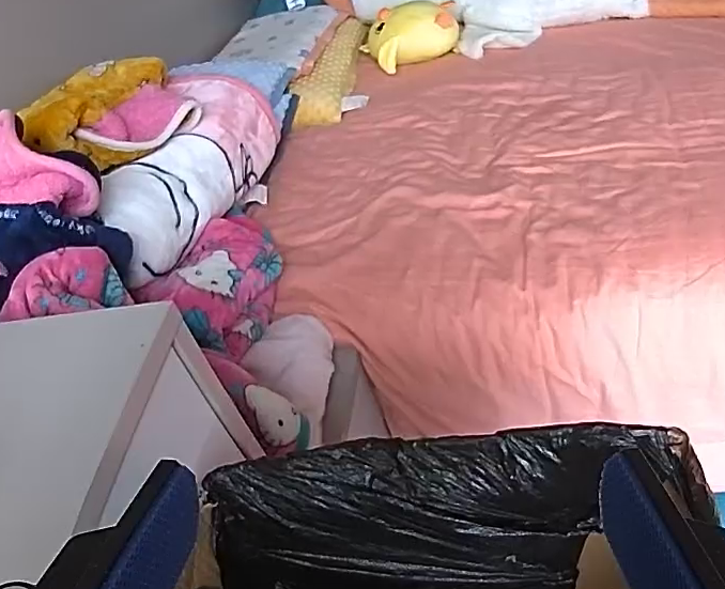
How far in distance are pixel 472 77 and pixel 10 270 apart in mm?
955

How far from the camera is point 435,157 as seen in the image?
3.408ft

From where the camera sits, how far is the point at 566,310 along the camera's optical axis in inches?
29.79

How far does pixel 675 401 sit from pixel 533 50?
835mm

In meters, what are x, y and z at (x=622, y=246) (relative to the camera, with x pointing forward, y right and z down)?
(0.778, 0.326, -0.061)

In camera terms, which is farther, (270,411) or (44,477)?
(270,411)

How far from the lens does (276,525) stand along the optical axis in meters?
0.433

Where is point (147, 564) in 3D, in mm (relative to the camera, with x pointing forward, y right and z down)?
(95, -35, 43)

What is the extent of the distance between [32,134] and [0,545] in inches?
23.05

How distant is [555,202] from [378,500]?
59.8cm

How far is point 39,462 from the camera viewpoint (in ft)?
1.122

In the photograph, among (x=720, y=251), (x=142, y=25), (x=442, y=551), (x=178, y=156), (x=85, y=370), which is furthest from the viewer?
(x=142, y=25)

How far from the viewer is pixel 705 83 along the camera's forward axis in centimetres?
101.7

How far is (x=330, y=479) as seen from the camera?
1.344 ft

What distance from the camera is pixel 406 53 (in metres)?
1.342

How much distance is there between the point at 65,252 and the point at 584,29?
1.190 m

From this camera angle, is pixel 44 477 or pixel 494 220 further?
pixel 494 220

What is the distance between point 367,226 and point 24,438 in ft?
2.091

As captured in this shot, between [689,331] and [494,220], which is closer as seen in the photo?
[689,331]

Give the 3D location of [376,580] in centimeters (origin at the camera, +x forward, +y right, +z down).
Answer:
(46.1, 0.9, 21.5)

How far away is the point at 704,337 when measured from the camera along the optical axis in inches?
28.22

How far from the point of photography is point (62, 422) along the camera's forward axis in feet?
1.186

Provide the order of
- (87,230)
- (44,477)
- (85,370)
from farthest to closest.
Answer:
(87,230) → (85,370) → (44,477)
